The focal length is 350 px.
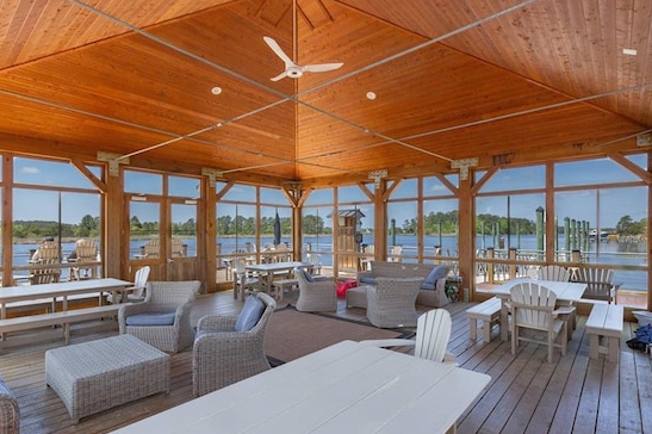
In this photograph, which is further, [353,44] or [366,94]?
[366,94]

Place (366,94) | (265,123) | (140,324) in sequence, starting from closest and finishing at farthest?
(140,324)
(366,94)
(265,123)

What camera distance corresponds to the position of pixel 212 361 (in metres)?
3.28

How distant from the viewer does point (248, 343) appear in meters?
3.39

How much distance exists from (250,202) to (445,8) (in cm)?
808

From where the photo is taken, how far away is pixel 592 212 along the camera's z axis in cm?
678

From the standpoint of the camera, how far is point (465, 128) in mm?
7006

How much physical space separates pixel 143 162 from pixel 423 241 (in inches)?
281

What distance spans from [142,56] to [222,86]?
141 cm

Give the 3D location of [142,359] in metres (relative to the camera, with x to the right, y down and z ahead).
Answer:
(-1.73, 1.34, 3.28)

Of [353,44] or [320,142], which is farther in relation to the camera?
[320,142]

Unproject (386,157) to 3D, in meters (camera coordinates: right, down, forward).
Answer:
(1.58, -1.53, 9.05)

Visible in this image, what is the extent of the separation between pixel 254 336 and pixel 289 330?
2.33 m

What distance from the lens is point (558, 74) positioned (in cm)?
464

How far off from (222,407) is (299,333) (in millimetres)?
4030

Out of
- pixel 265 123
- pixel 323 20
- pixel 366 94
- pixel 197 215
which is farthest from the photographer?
pixel 197 215

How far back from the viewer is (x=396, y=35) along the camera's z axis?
5.10 m

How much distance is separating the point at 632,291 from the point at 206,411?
30.1 feet

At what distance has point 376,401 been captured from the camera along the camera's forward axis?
165cm

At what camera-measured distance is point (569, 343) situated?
4.91 m

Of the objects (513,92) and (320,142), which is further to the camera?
(320,142)

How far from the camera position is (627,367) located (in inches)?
158

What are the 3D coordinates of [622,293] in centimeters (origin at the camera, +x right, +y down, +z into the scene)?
(673, 175, 777)
